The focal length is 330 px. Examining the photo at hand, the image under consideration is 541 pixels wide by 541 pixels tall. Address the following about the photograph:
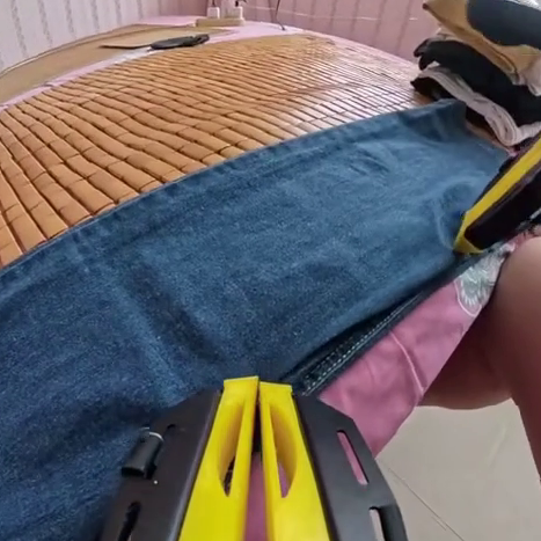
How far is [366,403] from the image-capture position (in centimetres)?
19.2

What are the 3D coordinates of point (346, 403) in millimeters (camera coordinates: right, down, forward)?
(48, 80, 186)

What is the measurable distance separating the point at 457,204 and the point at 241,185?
0.772ft

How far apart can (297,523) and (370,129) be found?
438mm

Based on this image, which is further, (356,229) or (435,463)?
(435,463)

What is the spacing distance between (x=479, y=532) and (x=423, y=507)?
18.9cm

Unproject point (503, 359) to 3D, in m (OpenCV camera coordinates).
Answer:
(0.251, 0.077, 0.291)

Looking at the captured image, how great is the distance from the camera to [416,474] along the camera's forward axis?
24.06 inches

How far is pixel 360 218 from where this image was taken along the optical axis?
0.281m

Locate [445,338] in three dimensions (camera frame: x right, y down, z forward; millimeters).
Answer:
(146, 49, 247)

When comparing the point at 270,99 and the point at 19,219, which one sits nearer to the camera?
the point at 19,219

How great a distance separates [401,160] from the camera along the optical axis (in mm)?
380

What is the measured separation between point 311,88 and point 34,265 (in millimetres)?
537

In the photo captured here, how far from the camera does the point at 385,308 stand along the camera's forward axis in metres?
0.228

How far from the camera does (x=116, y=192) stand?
1.024 ft

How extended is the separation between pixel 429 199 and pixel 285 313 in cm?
22.6

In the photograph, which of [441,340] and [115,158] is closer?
[441,340]

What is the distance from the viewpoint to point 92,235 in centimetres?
21.9

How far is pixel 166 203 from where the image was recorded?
246 millimetres

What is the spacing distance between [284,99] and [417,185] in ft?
0.914

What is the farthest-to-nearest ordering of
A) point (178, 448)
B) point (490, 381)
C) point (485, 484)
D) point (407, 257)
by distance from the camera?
point (485, 484), point (490, 381), point (407, 257), point (178, 448)

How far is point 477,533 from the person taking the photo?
516 millimetres

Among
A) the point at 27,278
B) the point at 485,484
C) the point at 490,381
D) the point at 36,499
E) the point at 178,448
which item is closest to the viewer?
the point at 178,448
